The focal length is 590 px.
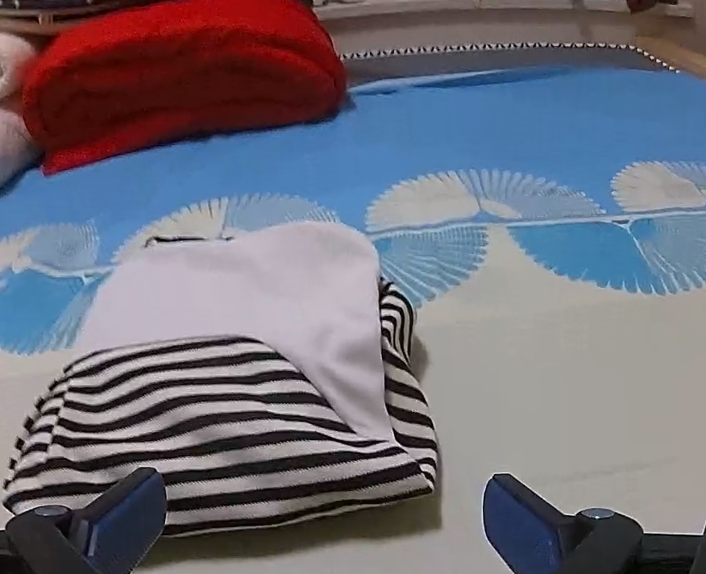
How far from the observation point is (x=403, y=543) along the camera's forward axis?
1.045 feet

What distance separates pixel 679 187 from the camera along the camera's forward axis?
27.04 inches

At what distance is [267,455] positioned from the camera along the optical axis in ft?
1.032

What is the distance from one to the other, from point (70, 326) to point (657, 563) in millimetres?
589

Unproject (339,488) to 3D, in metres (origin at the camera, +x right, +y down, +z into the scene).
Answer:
(-0.007, 0.107, 0.310)

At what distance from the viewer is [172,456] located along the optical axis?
12.51 inches

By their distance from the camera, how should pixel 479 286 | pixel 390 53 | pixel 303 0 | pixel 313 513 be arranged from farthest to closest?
1. pixel 390 53
2. pixel 303 0
3. pixel 479 286
4. pixel 313 513

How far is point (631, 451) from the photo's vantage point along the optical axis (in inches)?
14.01

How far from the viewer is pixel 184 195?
822mm

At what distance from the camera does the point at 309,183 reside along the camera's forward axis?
2.624 ft

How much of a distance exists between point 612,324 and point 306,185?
45.6cm

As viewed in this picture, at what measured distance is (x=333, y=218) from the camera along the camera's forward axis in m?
0.694

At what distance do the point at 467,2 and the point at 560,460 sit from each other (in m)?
1.316

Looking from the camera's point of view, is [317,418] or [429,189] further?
[429,189]

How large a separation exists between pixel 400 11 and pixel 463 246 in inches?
39.88

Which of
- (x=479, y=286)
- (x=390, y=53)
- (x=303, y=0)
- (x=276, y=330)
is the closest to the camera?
(x=276, y=330)

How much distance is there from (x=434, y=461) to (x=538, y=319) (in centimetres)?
19.3

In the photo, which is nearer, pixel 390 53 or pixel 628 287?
pixel 628 287

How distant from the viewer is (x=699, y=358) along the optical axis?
420 millimetres

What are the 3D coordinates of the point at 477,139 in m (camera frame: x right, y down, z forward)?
(0.186, -0.222, 0.875)

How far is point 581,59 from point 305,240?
1105 mm

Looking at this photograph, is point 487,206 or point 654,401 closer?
point 654,401

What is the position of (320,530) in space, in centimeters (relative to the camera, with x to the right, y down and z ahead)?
(-1.8, 14.1, 33.1)
